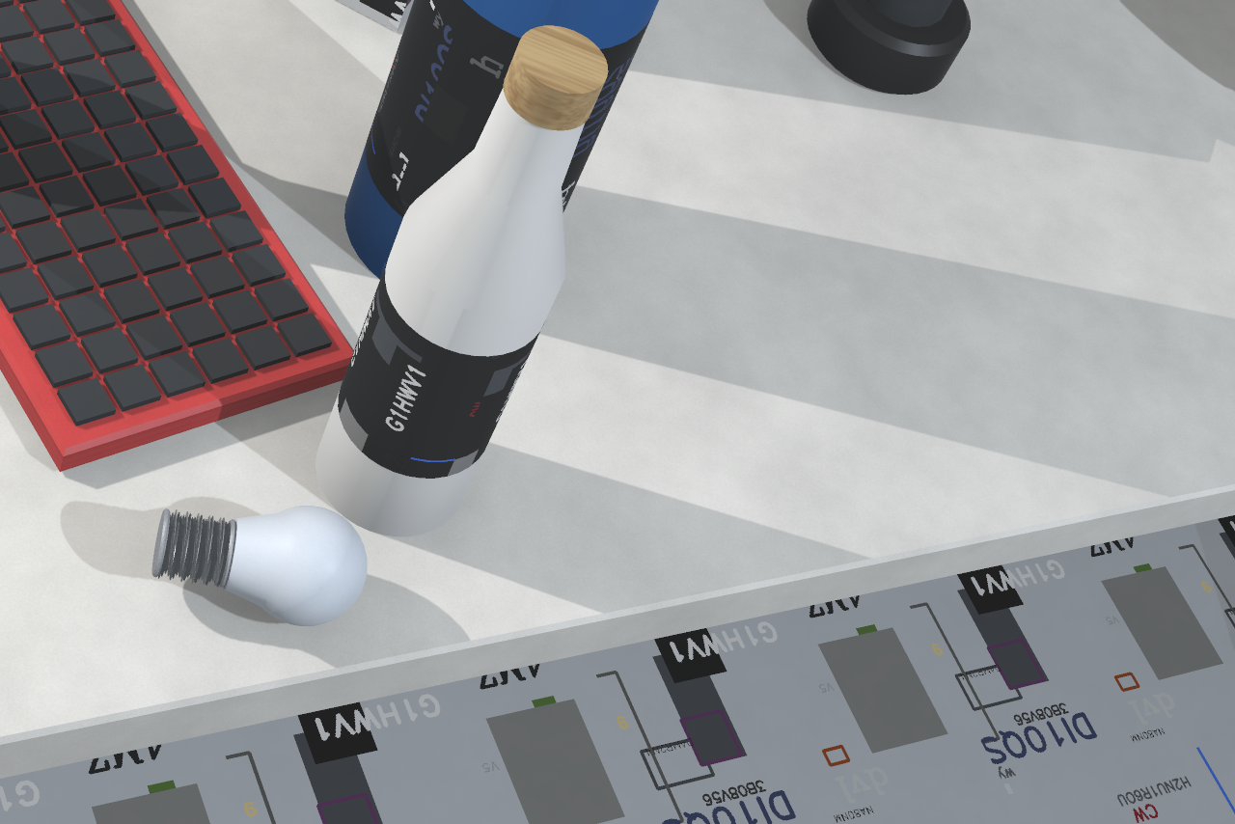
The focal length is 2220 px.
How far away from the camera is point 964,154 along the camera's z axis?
43.65 inches

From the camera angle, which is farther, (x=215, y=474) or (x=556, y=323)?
(x=556, y=323)

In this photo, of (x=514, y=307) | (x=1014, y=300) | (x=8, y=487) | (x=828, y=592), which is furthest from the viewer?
(x=1014, y=300)

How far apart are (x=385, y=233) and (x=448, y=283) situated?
0.174 m

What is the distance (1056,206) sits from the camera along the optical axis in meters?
1.107

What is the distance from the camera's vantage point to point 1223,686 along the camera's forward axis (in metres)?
2.163

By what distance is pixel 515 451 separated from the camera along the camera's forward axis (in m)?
0.903

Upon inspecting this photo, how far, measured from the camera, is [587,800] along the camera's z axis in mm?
1857

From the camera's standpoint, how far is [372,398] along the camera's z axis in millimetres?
806

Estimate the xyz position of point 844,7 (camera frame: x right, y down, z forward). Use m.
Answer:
(0.112, -0.200, 1.095)

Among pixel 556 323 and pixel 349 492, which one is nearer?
pixel 349 492

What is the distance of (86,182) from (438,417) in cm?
20.2

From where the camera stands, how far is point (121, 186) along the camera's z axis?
898 millimetres

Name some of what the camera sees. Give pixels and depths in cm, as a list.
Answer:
- bottle (461,301): 75.3 cm

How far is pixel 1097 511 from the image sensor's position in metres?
0.988

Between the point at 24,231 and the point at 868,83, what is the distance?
441 millimetres

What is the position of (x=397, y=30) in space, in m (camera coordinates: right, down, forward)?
(-0.102, -0.177, 1.029)

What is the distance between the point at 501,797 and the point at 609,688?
154 mm
